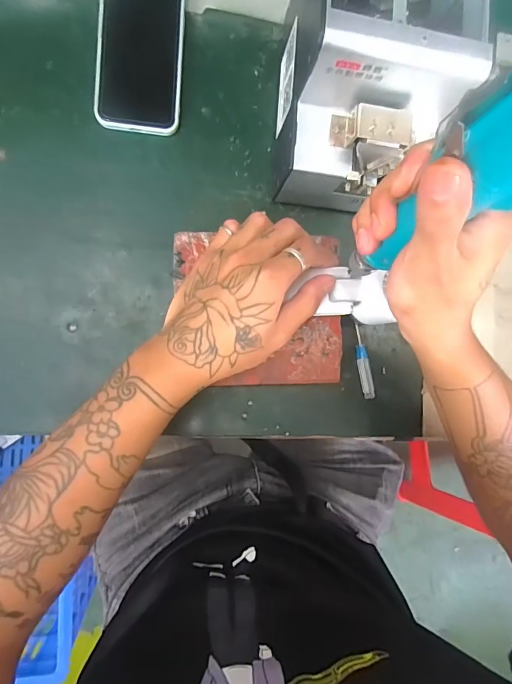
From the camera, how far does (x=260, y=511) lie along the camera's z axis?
1.589 feet

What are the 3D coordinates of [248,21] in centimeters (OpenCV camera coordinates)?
(-0.7, -31.3, 39.1)

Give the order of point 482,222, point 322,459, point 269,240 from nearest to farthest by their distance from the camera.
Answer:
point 482,222, point 269,240, point 322,459

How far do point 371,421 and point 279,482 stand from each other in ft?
0.589

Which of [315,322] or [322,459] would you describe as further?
[322,459]

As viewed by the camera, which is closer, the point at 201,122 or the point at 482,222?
the point at 482,222

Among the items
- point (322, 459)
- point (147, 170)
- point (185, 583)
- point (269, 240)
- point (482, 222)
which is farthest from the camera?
point (322, 459)

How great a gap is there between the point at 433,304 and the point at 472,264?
0.102ft

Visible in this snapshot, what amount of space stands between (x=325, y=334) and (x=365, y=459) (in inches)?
11.07

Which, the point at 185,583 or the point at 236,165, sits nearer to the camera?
the point at 185,583

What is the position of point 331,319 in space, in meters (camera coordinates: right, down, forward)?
(0.067, -0.020, 0.362)

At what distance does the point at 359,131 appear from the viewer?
0.307 metres

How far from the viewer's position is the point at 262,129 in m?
0.395

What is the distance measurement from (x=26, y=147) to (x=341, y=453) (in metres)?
0.501

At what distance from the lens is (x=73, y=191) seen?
37.3cm

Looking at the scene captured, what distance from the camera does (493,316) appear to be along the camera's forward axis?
1.409 ft

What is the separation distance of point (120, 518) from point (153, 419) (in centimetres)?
28.0

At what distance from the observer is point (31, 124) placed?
0.364 metres

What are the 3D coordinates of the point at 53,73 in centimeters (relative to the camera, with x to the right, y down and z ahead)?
(-18.2, -24.2, 36.5)

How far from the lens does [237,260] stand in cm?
29.2

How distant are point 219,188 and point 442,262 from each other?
245mm

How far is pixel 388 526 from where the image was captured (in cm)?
117.9

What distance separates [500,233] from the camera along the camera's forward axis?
215 mm
